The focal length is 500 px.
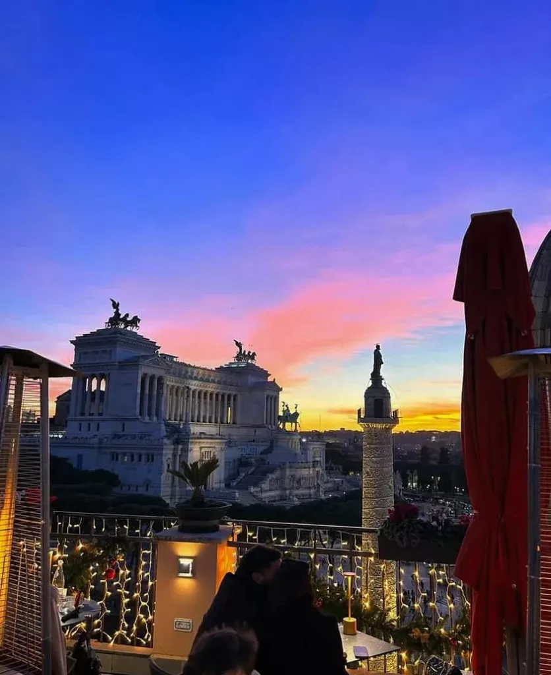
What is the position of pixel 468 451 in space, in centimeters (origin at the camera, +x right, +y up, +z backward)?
(120, -70, -306)

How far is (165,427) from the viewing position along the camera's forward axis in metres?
40.2

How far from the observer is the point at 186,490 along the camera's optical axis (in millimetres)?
34906

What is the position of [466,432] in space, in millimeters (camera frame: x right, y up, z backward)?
(1193, -594, -3086)

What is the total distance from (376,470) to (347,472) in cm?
5000

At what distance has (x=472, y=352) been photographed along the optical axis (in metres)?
3.20

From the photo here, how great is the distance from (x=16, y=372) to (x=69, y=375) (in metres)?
0.33

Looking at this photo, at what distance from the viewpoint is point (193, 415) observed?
5559 centimetres

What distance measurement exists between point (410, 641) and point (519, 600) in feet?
5.66

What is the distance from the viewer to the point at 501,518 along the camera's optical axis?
291 centimetres

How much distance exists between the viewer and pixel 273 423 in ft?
205

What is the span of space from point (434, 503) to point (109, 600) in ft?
76.3

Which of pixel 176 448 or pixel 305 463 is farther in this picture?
pixel 305 463

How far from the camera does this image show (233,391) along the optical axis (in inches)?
2430

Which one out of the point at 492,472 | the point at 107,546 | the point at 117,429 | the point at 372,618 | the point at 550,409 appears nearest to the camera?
the point at 550,409

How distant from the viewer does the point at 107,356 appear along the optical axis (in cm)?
4472

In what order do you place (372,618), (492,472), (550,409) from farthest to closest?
(372,618)
(492,472)
(550,409)

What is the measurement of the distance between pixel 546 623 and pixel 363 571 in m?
3.21

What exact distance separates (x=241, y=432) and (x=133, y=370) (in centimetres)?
1811

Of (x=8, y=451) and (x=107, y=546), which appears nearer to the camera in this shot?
(x=8, y=451)

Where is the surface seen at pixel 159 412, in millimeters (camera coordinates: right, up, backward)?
(-10995, -7110, -47062)

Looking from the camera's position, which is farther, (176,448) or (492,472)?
(176,448)

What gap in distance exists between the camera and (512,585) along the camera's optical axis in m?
2.79
